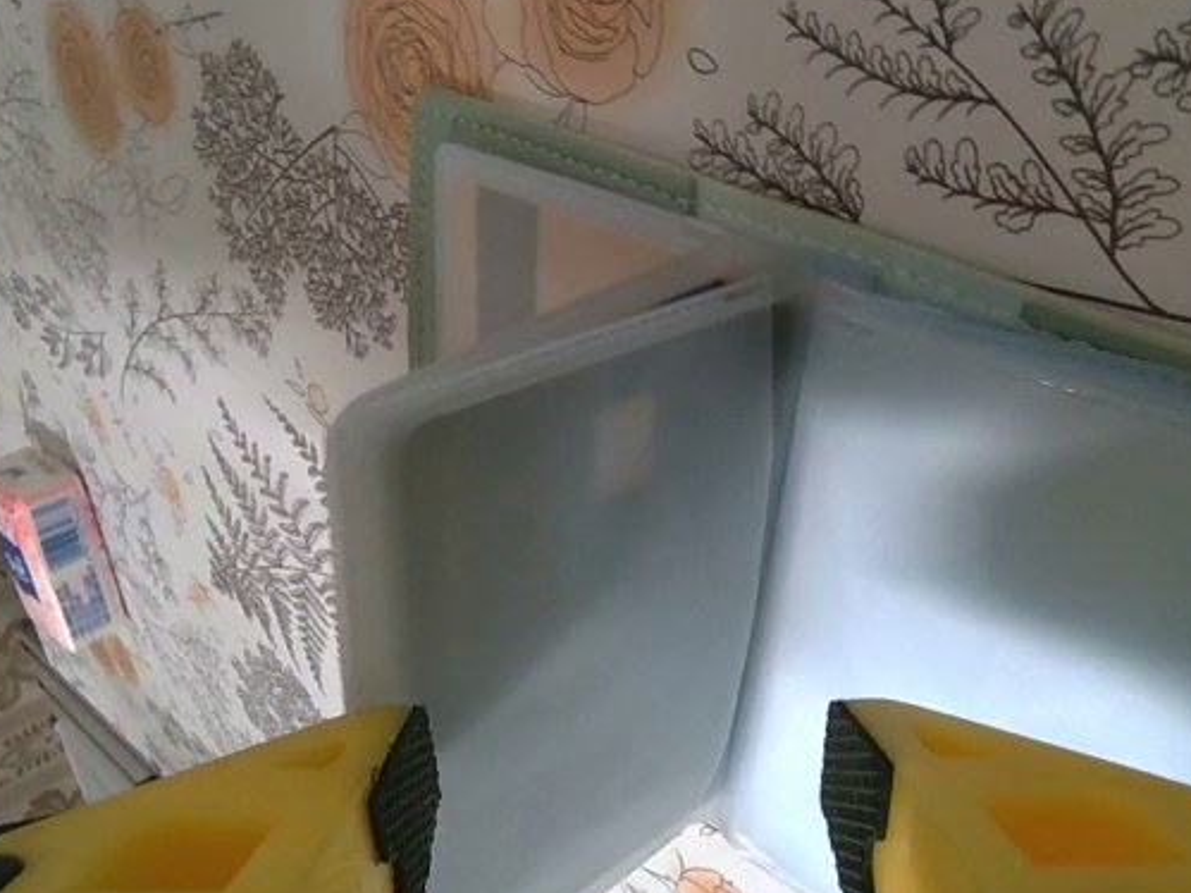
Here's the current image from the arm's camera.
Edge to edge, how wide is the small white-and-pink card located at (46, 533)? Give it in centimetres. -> around 4.0 centimetres
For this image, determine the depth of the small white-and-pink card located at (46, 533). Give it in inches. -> around 14.6 inches
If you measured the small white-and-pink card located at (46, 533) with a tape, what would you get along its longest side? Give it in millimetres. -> around 87 millimetres
